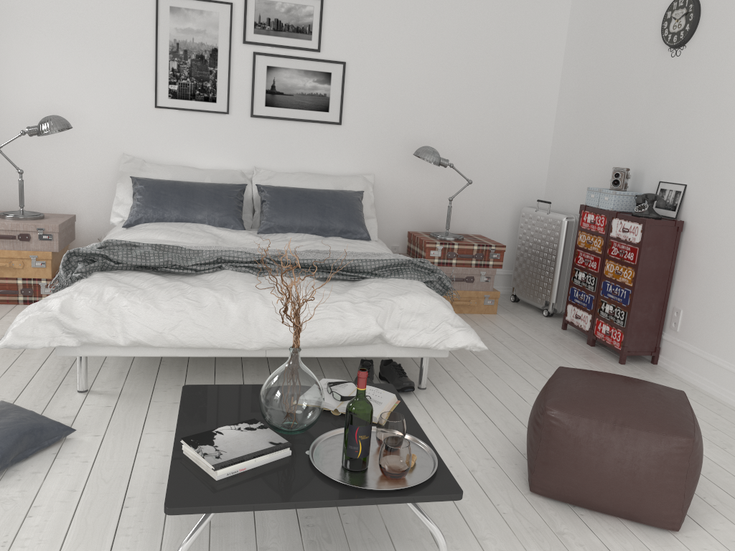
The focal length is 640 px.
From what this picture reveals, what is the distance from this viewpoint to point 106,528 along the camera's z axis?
2.01m

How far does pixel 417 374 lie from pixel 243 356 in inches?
41.1

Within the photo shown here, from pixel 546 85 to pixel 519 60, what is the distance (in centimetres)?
33

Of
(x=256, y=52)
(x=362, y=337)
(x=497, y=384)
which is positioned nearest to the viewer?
(x=362, y=337)

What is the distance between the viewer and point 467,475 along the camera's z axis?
252 cm

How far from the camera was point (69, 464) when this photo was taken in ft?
7.75

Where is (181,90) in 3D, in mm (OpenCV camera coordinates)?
(-1403, -1403, 4814)

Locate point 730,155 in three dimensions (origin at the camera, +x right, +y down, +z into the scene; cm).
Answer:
(205, -68, 360)

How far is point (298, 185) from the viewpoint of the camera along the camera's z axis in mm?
4846

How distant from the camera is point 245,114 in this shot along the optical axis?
496cm

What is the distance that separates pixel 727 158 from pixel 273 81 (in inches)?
126

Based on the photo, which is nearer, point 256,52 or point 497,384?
point 497,384

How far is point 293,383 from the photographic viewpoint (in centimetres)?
199

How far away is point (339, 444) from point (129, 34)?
12.7ft

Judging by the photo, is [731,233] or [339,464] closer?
[339,464]

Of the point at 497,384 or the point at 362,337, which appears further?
the point at 497,384

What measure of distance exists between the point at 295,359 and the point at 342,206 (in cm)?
276

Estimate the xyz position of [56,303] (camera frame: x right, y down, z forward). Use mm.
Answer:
(-1361, 121, 2785)

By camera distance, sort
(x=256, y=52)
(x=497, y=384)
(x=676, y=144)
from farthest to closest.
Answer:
(x=256, y=52) > (x=676, y=144) > (x=497, y=384)

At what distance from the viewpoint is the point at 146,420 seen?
2.75m

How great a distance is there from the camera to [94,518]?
2.06m

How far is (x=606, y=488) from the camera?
2245 millimetres

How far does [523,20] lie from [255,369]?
12.2ft
